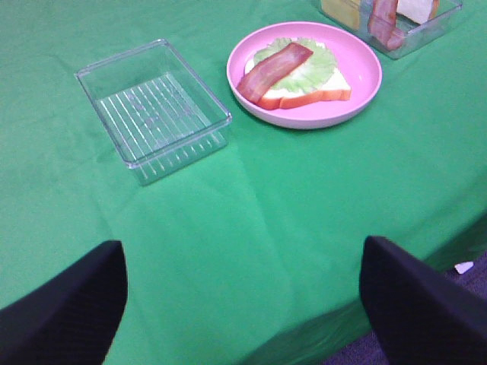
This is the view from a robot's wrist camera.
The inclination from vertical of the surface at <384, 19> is 4 deg.
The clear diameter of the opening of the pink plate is 20 cm.
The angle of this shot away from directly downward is 35 deg.
